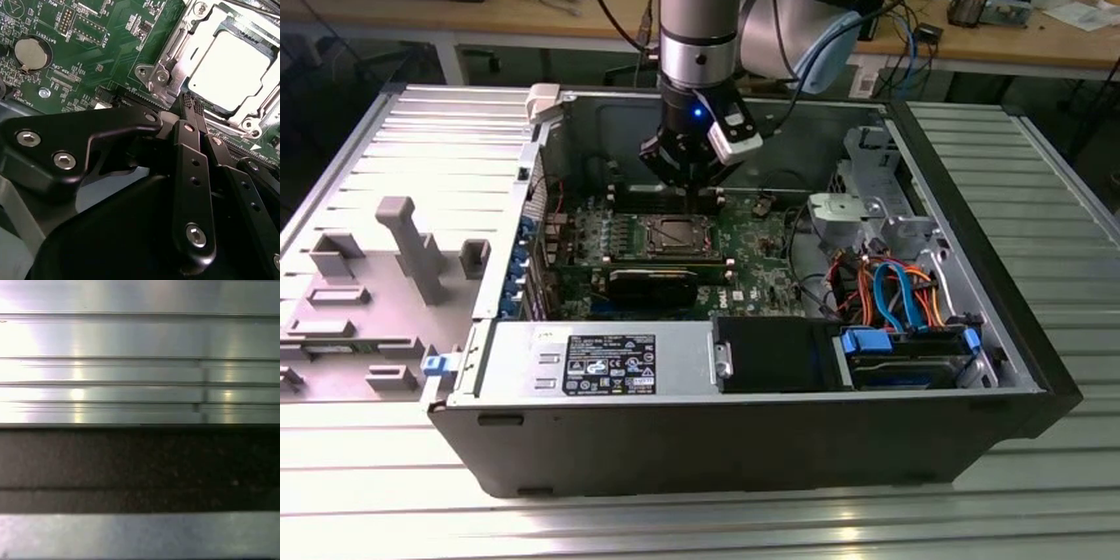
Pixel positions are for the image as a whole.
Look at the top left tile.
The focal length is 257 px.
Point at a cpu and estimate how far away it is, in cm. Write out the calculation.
Pixel: (237, 72)
Edges: (212, 102), (249, 43)
Apparent size = sqrt((249 - 212)**2 + (102 - 43)**2) = 70 px
Physical size ~ 4.2 cm
Distance from the camera = focal length * physical size / apparent size = 257 * 4.2 / 70 = 15.4 cm
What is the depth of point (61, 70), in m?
0.169
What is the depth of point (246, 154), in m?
0.197
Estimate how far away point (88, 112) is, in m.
0.096
